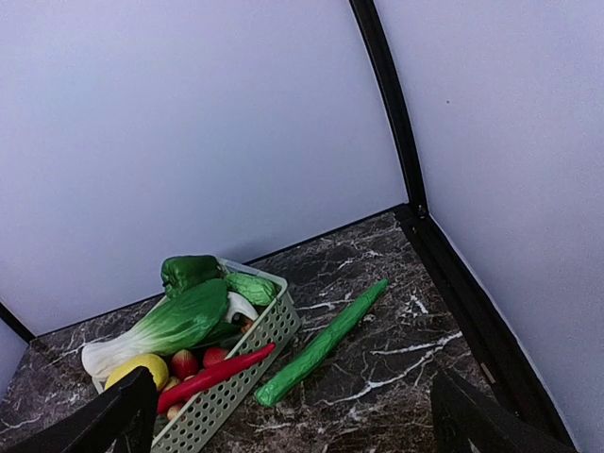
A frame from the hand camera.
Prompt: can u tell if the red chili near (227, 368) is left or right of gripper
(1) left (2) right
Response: 1

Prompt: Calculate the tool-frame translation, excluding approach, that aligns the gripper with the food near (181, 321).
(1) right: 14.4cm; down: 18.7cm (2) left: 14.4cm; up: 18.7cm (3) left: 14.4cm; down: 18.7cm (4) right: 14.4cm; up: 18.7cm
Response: 3

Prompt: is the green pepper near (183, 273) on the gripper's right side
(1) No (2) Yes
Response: 1

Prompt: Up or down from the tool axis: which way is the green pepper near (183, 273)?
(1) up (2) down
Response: 2

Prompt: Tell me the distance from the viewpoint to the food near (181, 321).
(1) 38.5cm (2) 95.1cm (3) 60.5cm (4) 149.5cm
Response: 1

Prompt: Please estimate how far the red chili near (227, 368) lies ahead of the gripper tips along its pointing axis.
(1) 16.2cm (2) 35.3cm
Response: 1

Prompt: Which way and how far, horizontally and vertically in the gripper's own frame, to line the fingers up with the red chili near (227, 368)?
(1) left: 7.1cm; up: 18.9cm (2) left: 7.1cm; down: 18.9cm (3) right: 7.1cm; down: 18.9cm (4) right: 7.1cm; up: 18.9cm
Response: 2

